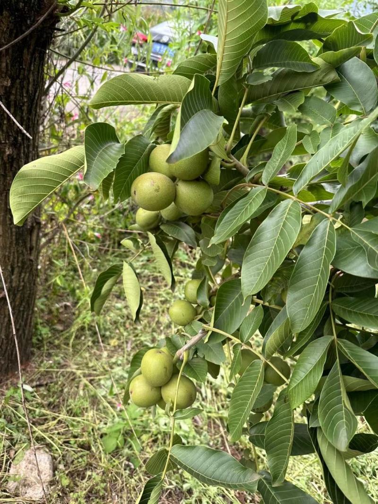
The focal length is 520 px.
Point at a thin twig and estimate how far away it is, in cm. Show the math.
Pixel: (190, 344)
Endpoints: (174, 359), (205, 329)
Apparent size = √((205 - 174)² + (359 - 329)²) = 43 px
Physical size ≈ 5.1 cm
Depth = focal length × physical size / apparent size = 520 × 5.1 / 43 = 61.7 cm
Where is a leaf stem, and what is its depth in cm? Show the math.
Pixel: (173, 412)
Endpoints: (163, 478), (185, 351)
Apparent size = √((185 - 163)² + (478 - 351)²) = 129 px
Physical size ≈ 15.1 cm
Depth = focal length × physical size / apparent size = 520 × 15.1 / 129 = 60.9 cm
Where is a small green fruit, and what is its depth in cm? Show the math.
Pixel: (152, 191)
Endpoints: (131, 189), (175, 193)
Apparent size = √((175 - 131)² + (193 - 189)²) = 44 px
Physical size ≈ 4.4 cm
Depth = focal length × physical size / apparent size = 520 × 4.4 / 44 = 52.0 cm
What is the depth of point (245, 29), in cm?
47.1
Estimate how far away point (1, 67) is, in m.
0.711
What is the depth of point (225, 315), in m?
0.592
